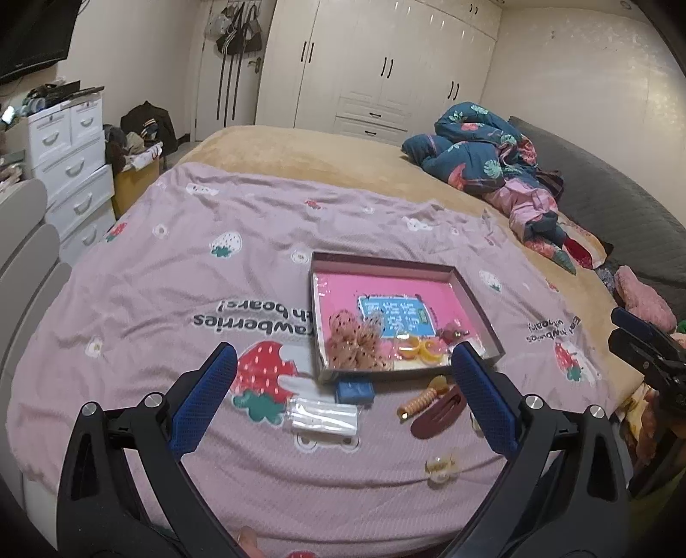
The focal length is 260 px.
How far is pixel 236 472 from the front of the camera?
19.4cm

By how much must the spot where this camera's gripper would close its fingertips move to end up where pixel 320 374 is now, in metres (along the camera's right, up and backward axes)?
(-0.026, -0.084, -0.164)

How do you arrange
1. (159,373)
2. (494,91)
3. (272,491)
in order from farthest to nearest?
1. (494,91)
2. (159,373)
3. (272,491)

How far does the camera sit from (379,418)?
0.283 metres

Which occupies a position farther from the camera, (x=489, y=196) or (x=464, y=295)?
(x=489, y=196)

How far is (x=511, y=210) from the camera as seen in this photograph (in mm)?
1018

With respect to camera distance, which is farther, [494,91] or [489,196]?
[494,91]

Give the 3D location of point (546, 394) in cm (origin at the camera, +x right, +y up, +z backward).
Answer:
(36.2, -21.5, -32.9)

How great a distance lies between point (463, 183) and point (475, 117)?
47.8cm

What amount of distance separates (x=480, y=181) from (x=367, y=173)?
0.586 meters

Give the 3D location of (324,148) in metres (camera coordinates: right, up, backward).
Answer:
(-0.090, 0.628, -1.218)

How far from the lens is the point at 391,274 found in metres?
0.505

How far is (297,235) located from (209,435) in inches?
15.58

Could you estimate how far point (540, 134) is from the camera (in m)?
1.494

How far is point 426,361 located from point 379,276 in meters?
0.194

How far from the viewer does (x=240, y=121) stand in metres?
2.607

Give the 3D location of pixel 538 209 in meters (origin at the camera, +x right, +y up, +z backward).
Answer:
(0.811, 0.267, -0.850)

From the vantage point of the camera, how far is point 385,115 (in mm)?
2364

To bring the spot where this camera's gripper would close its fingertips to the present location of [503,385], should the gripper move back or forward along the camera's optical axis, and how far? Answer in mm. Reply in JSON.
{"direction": "back", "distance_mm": 56}

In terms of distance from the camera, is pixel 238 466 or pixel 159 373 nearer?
pixel 238 466

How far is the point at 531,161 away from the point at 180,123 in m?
3.390

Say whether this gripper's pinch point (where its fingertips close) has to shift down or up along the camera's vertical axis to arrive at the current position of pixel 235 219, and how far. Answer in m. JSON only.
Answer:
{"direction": "up", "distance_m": 0.148}

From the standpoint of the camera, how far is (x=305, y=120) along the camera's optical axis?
90.80 inches

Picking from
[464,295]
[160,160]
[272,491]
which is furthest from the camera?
[160,160]

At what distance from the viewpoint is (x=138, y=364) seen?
0.242m

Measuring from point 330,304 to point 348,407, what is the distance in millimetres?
177

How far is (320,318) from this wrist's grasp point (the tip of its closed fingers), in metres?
0.263
